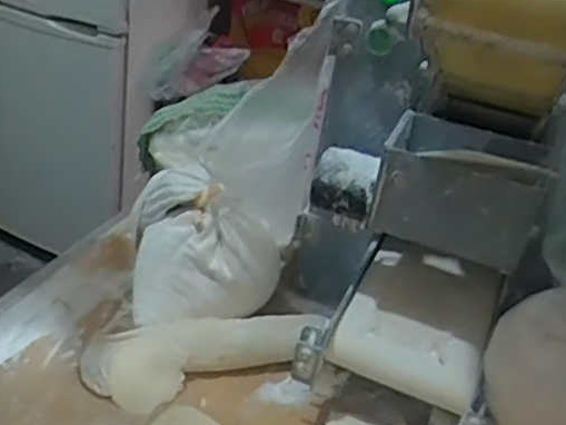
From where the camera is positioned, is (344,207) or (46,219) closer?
(344,207)

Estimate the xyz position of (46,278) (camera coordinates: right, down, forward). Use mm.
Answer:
(-289, 81, 827)

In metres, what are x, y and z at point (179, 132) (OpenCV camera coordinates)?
(-0.134, -0.103, 0.893)

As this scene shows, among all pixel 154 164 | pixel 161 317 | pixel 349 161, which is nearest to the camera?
pixel 349 161

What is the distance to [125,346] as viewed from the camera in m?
0.682

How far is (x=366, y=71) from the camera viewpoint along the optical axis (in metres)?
0.677

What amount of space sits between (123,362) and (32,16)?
3.997 ft

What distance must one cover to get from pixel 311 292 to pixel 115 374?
26.5 cm

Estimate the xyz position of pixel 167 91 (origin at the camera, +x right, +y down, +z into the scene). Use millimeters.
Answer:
(-289, -301, 1716)

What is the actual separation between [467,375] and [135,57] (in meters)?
1.234

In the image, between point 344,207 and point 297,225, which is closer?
point 344,207

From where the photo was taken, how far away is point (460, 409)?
62.4cm

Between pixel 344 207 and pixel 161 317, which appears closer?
pixel 344 207

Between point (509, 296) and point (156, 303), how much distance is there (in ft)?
1.198

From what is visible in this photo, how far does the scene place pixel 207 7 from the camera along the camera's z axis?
6.042ft

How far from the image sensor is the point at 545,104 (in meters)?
0.576

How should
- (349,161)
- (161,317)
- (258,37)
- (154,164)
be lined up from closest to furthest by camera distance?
(349,161), (161,317), (154,164), (258,37)

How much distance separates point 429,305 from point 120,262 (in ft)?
1.211

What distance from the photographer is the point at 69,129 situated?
1775 mm

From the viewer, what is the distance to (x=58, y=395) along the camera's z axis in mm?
658

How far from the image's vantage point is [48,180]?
74.60 inches

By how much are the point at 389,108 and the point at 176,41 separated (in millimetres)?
1183

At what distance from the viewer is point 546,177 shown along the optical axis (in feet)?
1.889
